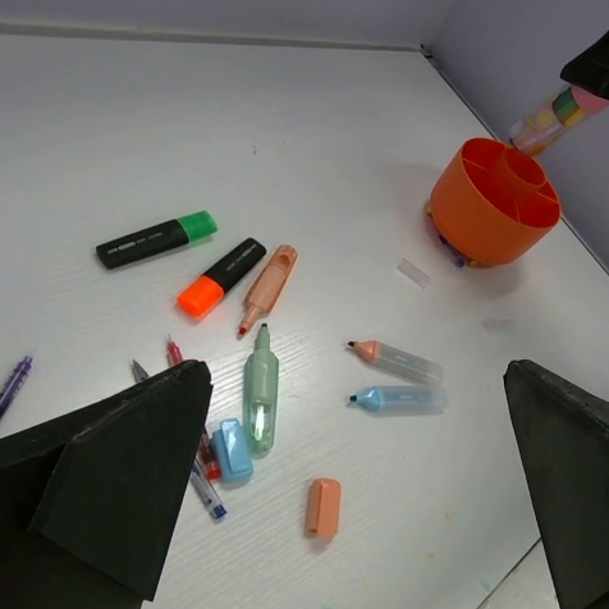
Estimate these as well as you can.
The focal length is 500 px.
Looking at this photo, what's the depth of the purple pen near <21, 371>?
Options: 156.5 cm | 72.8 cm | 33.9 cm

33.9 cm

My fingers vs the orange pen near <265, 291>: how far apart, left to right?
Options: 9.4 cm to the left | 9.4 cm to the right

9.4 cm to the left

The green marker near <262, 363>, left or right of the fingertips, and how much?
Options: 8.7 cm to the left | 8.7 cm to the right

8.7 cm to the left

